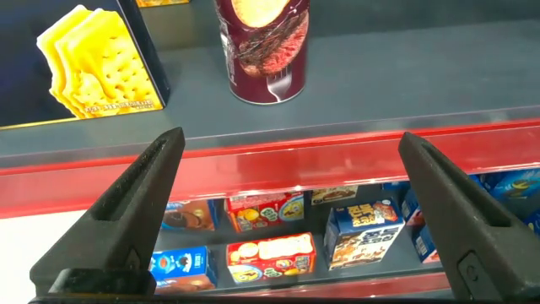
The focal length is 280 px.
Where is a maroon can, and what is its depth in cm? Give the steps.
Pixel: (262, 51)
Endpoints: (224, 52), (306, 52)
Size in the image = 306 - 224 = 82 px
Real size: about 5.9 cm
Depth = focal length * real size / size in the image = 280 * 5.9 / 82 = 20.1 cm
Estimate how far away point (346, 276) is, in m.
0.507
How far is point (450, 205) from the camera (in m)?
0.089
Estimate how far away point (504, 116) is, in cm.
20.0
